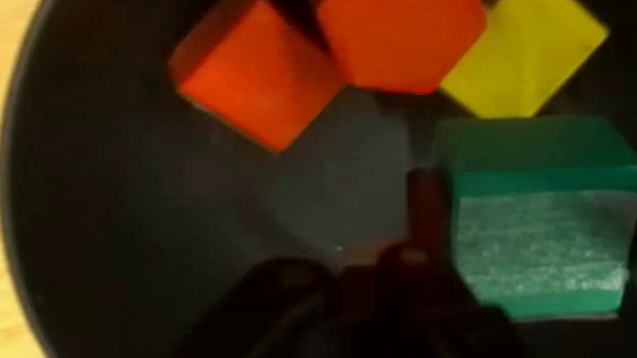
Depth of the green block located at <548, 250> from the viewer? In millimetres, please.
It's 155 millimetres away.
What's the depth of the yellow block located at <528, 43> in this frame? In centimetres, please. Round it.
It's roughly 18 centimetres from the lens.
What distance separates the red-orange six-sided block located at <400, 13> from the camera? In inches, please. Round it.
About 6 inches.
